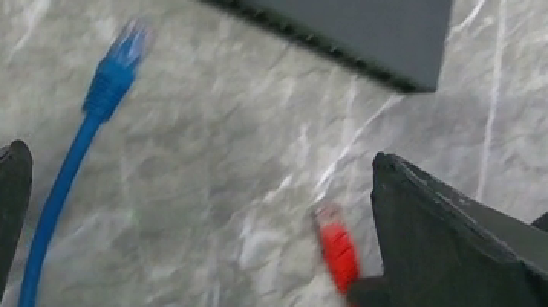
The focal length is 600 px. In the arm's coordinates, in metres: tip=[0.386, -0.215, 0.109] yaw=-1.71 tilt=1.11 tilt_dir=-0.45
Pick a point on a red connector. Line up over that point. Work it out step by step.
Red connector: pixel (339, 252)
Where the gripper would land: (83, 167)
Error right in the picture ≈ 0.121 m
Error up in the picture ≈ -0.038 m
Picture right, in the arm's axes = (cos(yaw), sin(yaw)) = (cos(-1.71), sin(-1.71)) = (-0.139, -0.990)
Picture up, in the arm's axes = (-sin(yaw), cos(yaw)) = (0.990, -0.139)
Move = error right · picture right + error up · picture up = 0.121 · (-0.139, -0.990) + (-0.038) · (0.990, -0.139) = (-0.054, -0.115) m
New position = tip + move = (0.386, -0.215) + (-0.054, -0.115) = (0.332, -0.330) m
Distance to move = √((-0.054)² + (-0.115)²) = 0.127 m
Lined up to begin with (within 0.02 m)? 0.127 ≥ 0.02, so no
